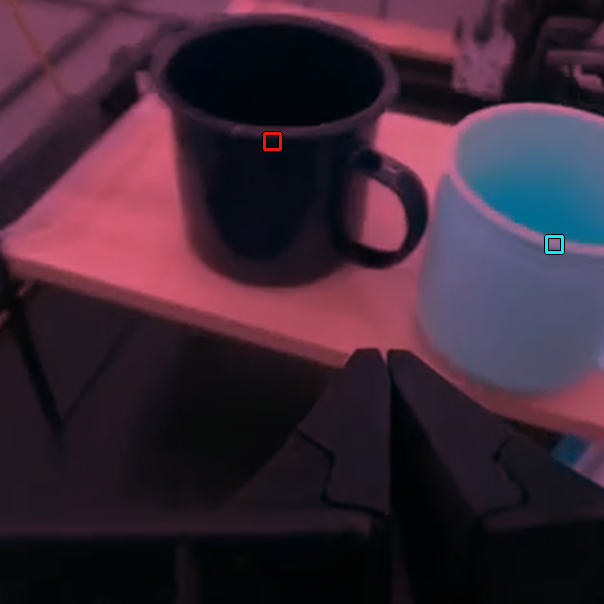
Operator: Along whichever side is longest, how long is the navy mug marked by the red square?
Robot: 0.122 m
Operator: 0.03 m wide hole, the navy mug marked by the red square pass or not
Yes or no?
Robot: no
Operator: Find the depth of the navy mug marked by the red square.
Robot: 0.242 m
